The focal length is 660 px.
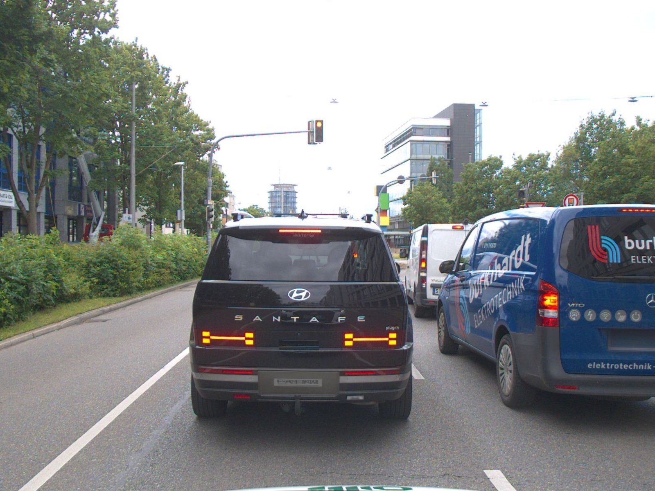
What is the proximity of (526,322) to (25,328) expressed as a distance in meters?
9.36

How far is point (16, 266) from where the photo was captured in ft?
39.4

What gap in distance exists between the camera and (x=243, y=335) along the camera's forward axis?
16.0 ft

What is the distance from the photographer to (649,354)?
547cm

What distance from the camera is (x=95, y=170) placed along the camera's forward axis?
48.4m

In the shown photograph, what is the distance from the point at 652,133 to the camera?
152ft

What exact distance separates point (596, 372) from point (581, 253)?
95 cm

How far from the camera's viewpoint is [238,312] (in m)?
4.91

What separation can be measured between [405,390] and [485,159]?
220ft

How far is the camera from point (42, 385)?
7414 mm

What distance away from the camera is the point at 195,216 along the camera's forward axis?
7427 centimetres

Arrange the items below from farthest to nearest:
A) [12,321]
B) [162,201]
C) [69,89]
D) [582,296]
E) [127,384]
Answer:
1. [162,201]
2. [69,89]
3. [12,321]
4. [127,384]
5. [582,296]

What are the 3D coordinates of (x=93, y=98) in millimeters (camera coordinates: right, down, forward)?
(-9772, -5843, 27486)

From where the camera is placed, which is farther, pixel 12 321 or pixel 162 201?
pixel 162 201

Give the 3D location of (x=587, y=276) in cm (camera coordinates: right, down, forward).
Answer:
(215, 24, 548)

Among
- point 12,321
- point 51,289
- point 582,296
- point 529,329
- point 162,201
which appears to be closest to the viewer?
point 582,296

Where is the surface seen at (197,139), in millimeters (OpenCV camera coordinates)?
(-11178, -8745, 56930)

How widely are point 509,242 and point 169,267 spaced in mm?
16487

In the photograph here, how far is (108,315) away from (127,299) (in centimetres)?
242

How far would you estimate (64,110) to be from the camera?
25829 millimetres

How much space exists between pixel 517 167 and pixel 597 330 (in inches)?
2239

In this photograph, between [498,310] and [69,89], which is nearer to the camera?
[498,310]

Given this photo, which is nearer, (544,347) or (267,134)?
(544,347)
